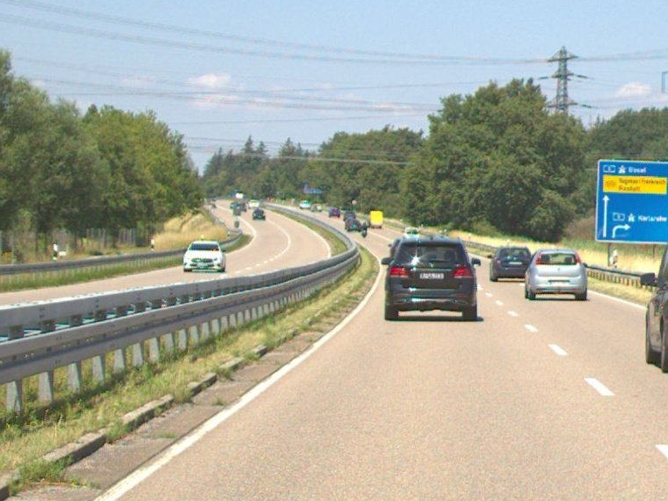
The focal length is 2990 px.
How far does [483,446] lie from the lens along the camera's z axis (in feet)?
74.4

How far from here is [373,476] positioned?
19.6 m

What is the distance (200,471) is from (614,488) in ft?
8.97

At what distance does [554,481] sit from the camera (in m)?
19.1

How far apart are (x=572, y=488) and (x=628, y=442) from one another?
4455 millimetres

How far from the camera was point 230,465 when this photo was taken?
67.3 feet

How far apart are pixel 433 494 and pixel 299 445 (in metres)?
4.37

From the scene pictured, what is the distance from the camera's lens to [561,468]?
20632 mm

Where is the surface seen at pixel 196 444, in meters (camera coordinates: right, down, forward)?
(-1.02, 1.45, 22.48)

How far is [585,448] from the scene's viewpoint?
22736 millimetres

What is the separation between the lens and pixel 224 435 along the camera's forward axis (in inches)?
935

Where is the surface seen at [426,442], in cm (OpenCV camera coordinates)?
(71, 147, 2303)

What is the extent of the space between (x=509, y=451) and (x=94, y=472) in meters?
4.26

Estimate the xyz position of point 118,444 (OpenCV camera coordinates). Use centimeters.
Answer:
(-157, 141, 2197)

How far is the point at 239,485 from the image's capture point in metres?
18.7

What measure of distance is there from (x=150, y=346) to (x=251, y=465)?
12653 millimetres

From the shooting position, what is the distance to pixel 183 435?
23672mm
